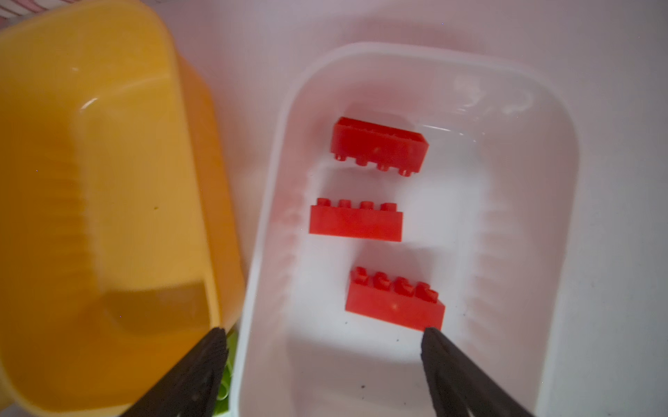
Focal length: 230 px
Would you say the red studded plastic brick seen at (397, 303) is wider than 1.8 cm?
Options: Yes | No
Yes
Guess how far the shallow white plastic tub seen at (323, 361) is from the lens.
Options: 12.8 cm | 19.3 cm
19.3 cm
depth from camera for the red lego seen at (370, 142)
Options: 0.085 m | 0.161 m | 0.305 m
0.161 m
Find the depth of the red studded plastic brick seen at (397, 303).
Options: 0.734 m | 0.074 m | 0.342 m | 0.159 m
0.159 m
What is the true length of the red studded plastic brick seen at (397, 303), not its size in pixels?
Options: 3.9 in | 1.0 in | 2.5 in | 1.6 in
2.5 in
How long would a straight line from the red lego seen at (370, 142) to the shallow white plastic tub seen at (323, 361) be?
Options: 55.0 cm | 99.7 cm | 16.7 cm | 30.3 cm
16.7 cm
